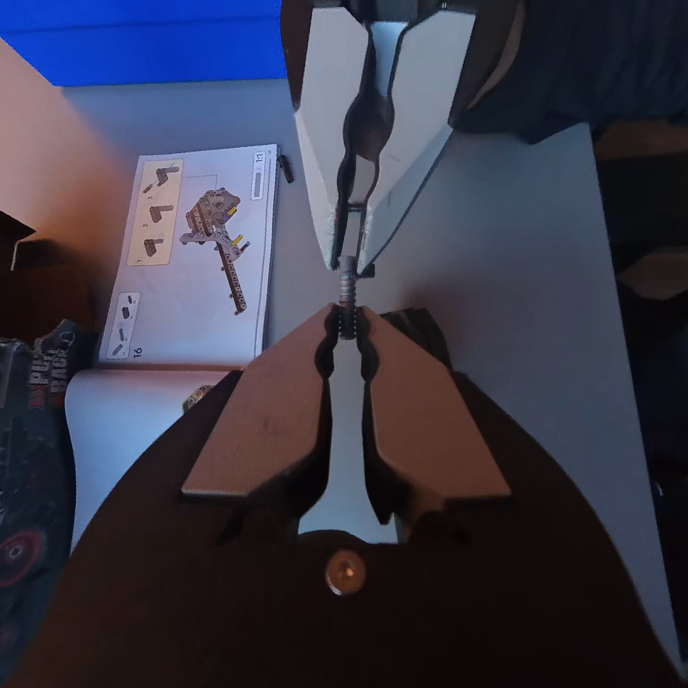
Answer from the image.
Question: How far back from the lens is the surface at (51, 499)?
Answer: 219 millimetres

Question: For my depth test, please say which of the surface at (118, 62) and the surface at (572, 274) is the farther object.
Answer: the surface at (118, 62)

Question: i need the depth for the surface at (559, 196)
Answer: 251 millimetres

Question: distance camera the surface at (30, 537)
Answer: 204 millimetres

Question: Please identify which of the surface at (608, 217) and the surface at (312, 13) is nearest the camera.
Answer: the surface at (312, 13)

